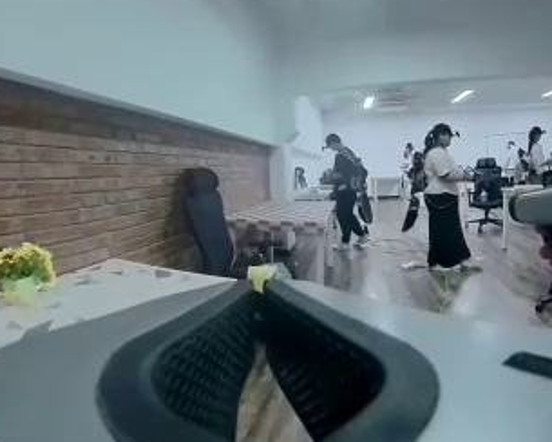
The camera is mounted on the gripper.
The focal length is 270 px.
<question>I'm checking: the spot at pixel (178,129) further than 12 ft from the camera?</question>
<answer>no</answer>
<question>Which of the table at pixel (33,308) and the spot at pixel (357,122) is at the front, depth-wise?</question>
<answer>the table at pixel (33,308)</answer>
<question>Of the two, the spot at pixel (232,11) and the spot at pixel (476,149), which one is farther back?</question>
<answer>the spot at pixel (476,149)</answer>
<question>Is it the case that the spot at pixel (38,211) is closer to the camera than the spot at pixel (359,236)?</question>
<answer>yes</answer>
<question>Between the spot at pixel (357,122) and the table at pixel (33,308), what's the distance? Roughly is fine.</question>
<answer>17 ft</answer>
